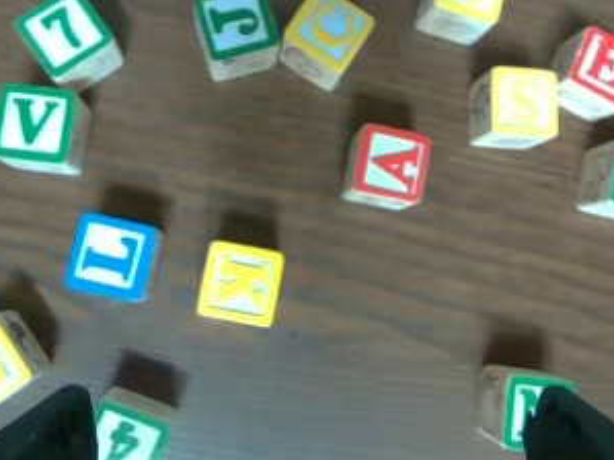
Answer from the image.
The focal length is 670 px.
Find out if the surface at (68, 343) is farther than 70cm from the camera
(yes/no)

no

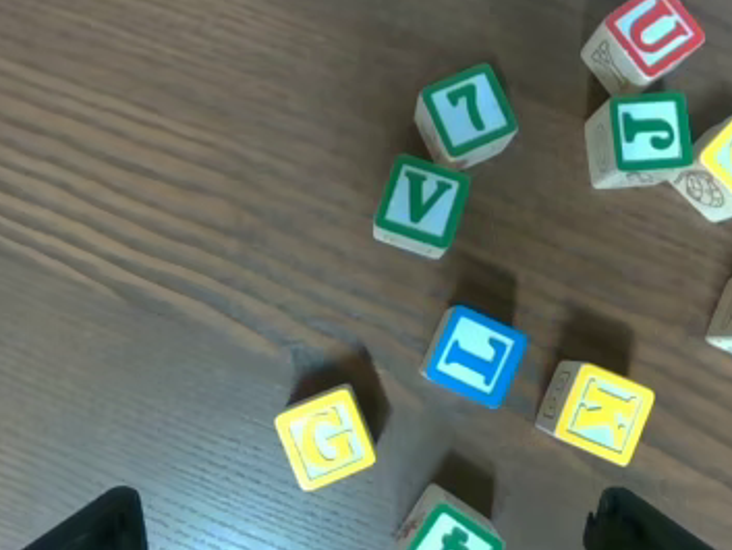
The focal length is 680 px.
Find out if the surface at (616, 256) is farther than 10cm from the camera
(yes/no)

yes

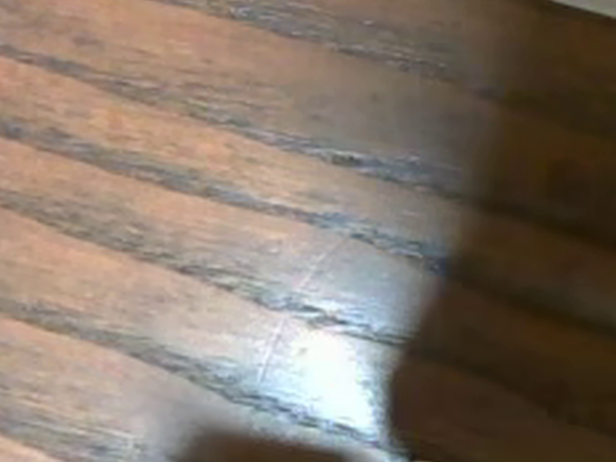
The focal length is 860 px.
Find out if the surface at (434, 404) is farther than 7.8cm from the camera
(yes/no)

yes

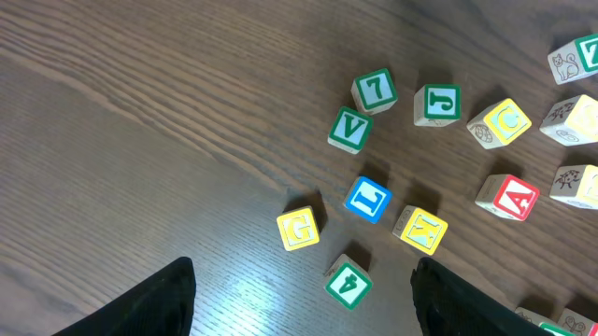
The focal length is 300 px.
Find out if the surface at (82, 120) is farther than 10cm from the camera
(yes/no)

yes

